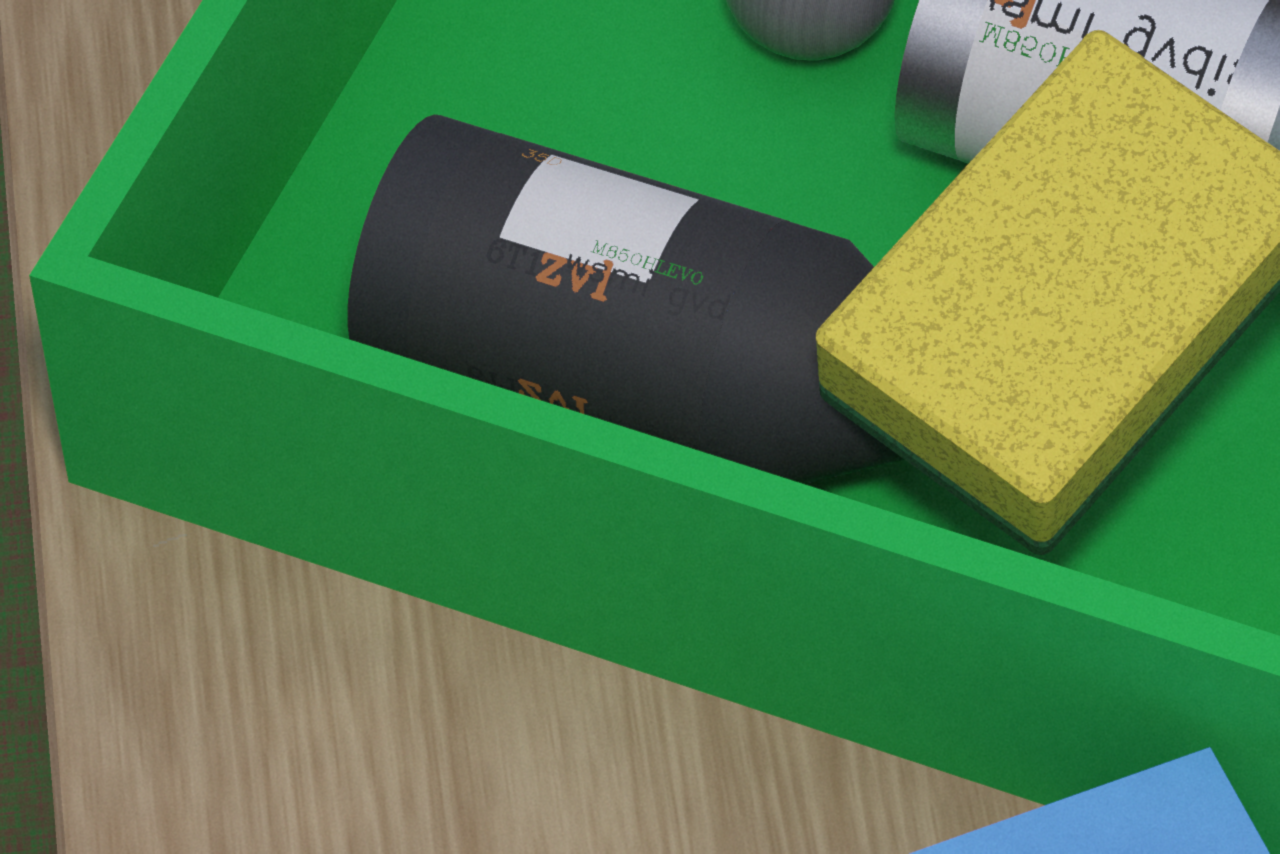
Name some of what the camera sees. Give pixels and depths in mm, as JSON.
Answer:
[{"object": "sponge", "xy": [1062, 292], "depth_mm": 1181}]

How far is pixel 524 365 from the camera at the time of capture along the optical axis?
1.227m

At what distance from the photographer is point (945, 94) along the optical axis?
1265mm

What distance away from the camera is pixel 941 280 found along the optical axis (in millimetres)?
1184

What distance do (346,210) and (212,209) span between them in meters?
0.046

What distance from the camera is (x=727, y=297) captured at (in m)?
1.210

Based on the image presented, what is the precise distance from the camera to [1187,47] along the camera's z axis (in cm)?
124.8

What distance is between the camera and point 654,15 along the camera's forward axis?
1339 mm

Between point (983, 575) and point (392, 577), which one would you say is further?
point (392, 577)

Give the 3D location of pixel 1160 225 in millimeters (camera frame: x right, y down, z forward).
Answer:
(112, -43, 1187)

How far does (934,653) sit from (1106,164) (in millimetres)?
114

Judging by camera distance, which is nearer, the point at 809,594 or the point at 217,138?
the point at 809,594

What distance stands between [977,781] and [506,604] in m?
0.113

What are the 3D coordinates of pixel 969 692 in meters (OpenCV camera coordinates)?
(0.070, 0.057, 1.176)

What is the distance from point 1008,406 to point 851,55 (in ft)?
0.597

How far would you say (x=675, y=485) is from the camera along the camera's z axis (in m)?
1.162

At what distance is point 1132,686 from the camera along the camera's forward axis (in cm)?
115.0
